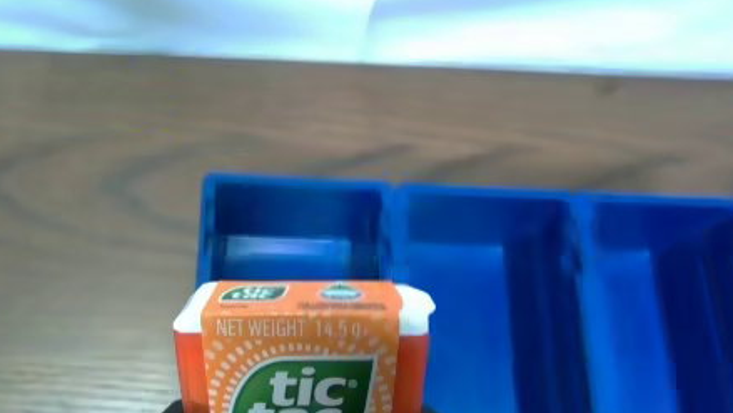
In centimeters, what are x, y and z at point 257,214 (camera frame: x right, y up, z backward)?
(-6.2, -0.5, -30.5)

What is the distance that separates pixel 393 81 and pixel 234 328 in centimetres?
35.1

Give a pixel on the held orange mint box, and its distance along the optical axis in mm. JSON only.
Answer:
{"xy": [306, 412], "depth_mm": 76}

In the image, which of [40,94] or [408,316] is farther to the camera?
[40,94]

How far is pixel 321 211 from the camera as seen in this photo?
0.30 metres

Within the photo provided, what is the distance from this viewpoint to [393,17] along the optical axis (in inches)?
13.56

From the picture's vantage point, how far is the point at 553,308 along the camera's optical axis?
31.0 cm

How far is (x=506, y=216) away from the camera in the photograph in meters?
0.32

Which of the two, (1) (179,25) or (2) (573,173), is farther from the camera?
(2) (573,173)

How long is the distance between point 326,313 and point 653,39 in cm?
39.1

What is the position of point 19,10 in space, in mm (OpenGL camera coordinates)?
(-215, 122, -315)

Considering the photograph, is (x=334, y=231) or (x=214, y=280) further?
(x=334, y=231)

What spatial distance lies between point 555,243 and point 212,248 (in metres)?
0.18

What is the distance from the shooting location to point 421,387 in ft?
0.26

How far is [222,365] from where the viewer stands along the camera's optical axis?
0.07 m

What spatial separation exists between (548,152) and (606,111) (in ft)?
0.20

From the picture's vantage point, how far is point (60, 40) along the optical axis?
34.6 centimetres

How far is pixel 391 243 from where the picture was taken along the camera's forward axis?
0.27m
